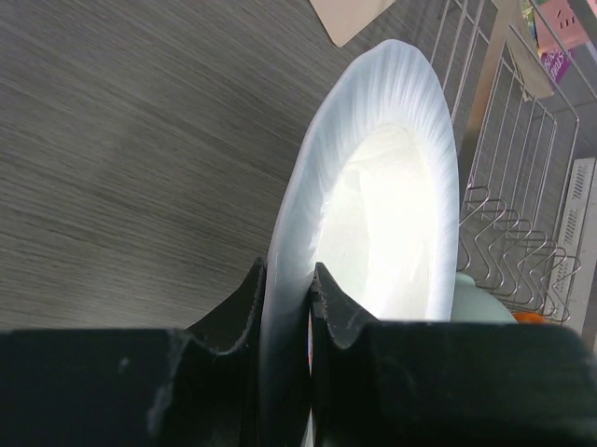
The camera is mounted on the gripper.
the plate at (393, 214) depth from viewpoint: 0.212 m
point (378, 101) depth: 0.139 m
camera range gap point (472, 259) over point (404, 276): 0.236 m
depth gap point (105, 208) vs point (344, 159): 0.110 m
